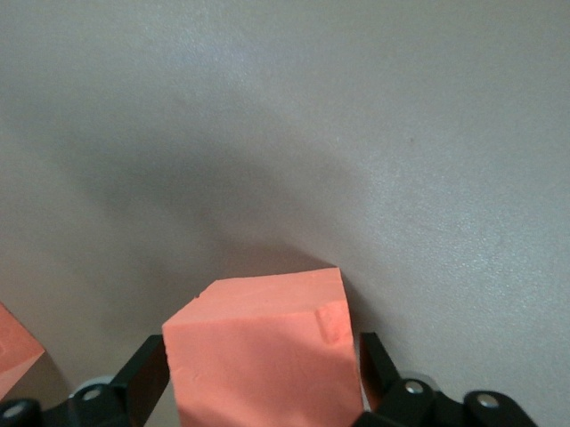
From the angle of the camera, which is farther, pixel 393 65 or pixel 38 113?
pixel 38 113

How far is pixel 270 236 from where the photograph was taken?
16.7 centimetres

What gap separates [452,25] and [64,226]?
8.36 inches

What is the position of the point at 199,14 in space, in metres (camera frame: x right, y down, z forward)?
(-0.042, -0.097, 0.165)

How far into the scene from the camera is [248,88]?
164 mm

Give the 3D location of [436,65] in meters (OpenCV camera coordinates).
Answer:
(0.068, -0.068, 0.154)

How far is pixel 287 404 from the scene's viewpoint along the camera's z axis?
4.33 inches

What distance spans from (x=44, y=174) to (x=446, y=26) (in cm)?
20.9

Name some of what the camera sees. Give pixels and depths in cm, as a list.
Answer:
- orange block (262, 355): 11.0 cm

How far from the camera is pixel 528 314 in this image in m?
0.155

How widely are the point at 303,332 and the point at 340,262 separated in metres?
0.060

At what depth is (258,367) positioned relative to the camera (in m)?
0.110

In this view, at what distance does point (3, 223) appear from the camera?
0.182 meters

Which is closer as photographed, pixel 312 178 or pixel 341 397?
pixel 341 397

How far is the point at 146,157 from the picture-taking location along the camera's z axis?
171mm

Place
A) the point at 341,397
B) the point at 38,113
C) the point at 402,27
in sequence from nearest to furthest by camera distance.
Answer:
1. the point at 341,397
2. the point at 402,27
3. the point at 38,113

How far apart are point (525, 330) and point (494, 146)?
0.280 feet

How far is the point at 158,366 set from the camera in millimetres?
140
